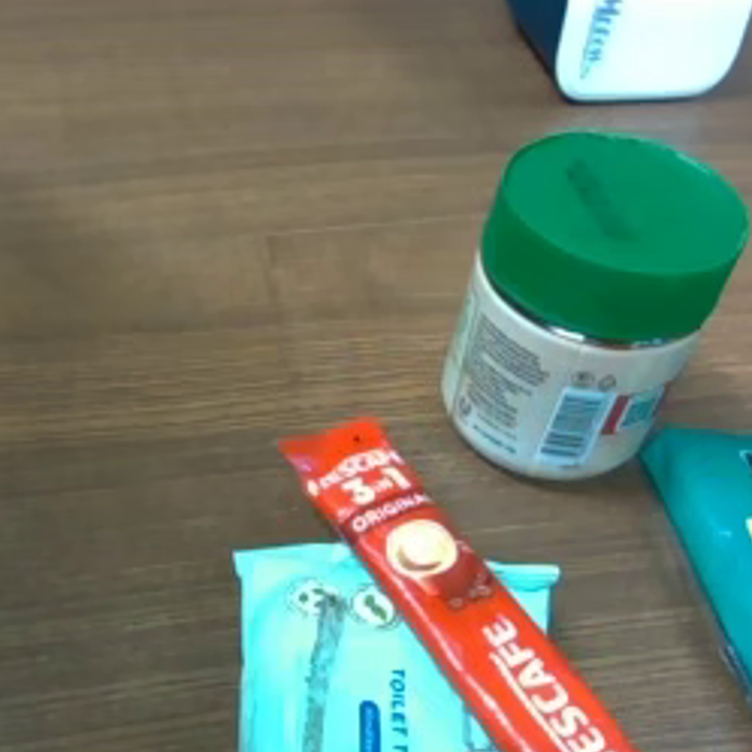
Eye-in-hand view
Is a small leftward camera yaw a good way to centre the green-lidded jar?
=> no
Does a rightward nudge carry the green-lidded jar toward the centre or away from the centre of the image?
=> away from the centre
